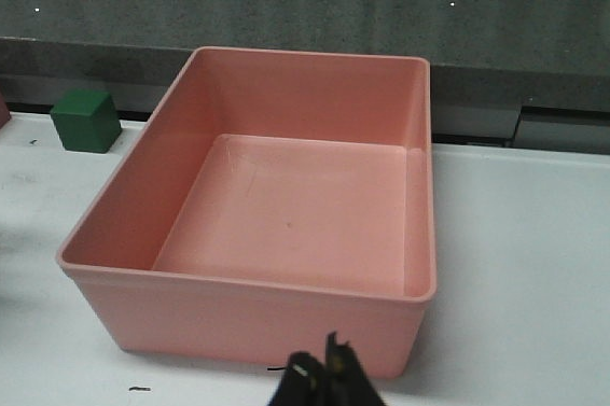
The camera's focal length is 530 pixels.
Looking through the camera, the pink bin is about 50.2 centimeters away.
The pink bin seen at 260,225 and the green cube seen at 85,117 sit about 22.8 centimeters from each other.
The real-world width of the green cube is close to 6.4 centimeters.
